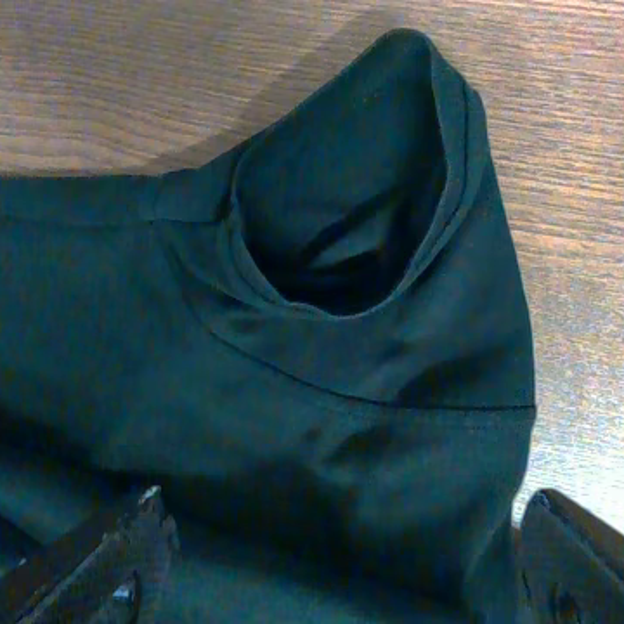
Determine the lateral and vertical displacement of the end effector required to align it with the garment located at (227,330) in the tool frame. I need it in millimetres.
left 53 millimeters, down 42 millimeters
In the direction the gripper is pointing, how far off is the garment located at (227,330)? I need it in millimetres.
153 millimeters
